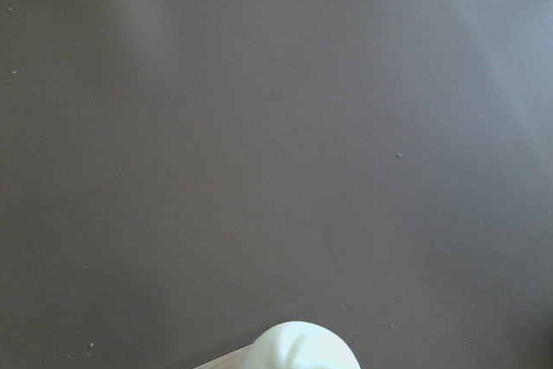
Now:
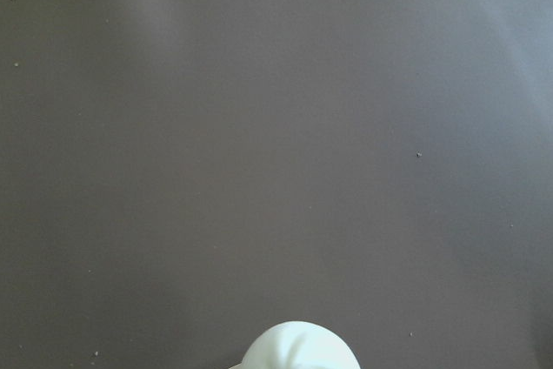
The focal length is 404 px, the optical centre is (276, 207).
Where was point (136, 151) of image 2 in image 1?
[129, 153]
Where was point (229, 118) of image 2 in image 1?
[218, 122]
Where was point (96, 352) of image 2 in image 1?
[91, 344]
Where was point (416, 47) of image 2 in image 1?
[397, 53]
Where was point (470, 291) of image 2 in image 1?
[449, 284]
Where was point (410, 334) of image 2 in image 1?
[392, 325]
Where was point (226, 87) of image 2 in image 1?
[215, 92]
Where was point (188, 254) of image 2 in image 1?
[179, 250]
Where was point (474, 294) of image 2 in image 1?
[452, 287]
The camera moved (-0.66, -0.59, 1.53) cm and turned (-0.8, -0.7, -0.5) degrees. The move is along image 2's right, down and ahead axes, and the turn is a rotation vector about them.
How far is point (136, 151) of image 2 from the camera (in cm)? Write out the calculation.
Same point in image 1: (129, 153)
Lens distortion: small
Corrected for the turn = (129, 153) rotated by (0.8, 0.7, 0.5) degrees = (135, 146)
Disparity in y = 146 - 151 = -5 px, too small to triangulate
Estimated depth: about 29.1 cm
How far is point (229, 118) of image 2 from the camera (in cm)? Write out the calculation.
Same point in image 1: (218, 122)
Lens distortion: small
Corrected for the turn = (218, 122) rotated by (0.8, 0.7, 0.5) degrees = (224, 116)
Disparity in x = 224 - 229 = -5 px, too small to triangulate
Estimated depth: about 31.2 cm
